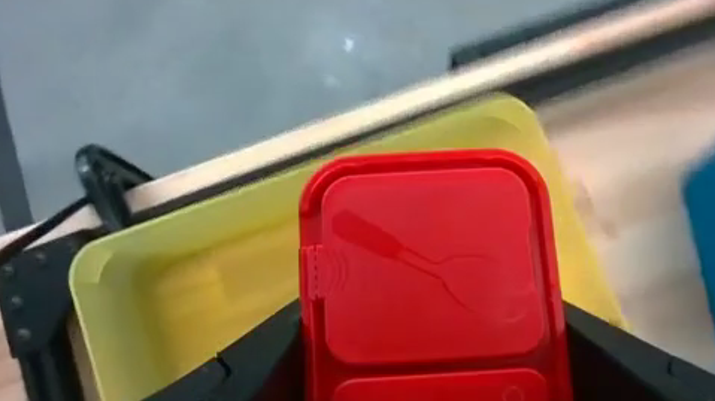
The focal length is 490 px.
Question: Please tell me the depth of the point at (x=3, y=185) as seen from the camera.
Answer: 127.1 cm or so.

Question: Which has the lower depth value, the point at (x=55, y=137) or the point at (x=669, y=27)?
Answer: The point at (x=669, y=27), by the look of it.

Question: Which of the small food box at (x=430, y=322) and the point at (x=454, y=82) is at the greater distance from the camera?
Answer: That's the point at (x=454, y=82).

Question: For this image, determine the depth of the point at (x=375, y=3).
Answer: 122.9 cm or so.

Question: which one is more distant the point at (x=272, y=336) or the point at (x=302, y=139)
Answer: The point at (x=302, y=139) is further.

